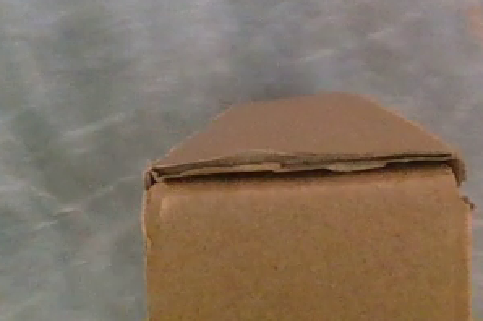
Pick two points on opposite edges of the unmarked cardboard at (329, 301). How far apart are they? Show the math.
Physical size ≈ 4.0 cm
Edge pixels: (149, 304), (470, 300)
Size in the image = √((470 - 149)² + (304 - 300)²) = 321 px
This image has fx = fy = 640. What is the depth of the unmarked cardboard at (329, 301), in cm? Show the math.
Distance from the camera = focal length × physical size / size in the image = 640 × 4.0 / 321 = 8.0 cm
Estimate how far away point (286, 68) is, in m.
0.234
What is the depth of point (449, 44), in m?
0.258
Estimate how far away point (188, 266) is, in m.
0.078
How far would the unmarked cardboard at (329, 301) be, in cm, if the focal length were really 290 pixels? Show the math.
Distance from the camera = focal length × physical size / size in the image = 290 × 4.0 / 321 = 3.6 cm
